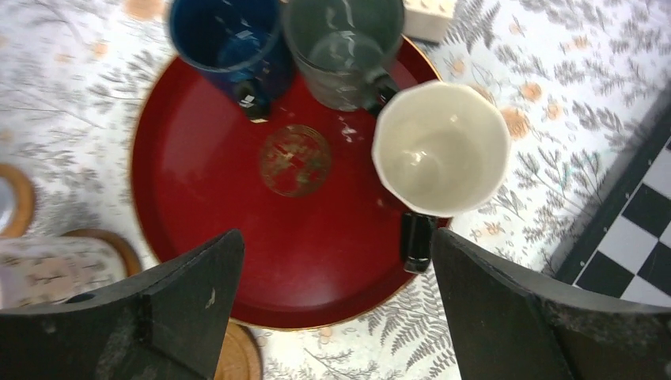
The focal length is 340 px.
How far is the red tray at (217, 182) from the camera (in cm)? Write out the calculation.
Actual span: about 22.0 cm
Edge pixels: (256, 325), (290, 89)
Span in pixels = sqrt((290 - 256)^2 + (325 - 89)^2) = 238 px
Distance from the camera = focal length * actual span / span in pixels = 340 * 22.0 / 238 = 31.4 cm
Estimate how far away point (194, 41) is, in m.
0.282
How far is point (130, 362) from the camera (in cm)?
7.0
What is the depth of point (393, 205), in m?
0.316
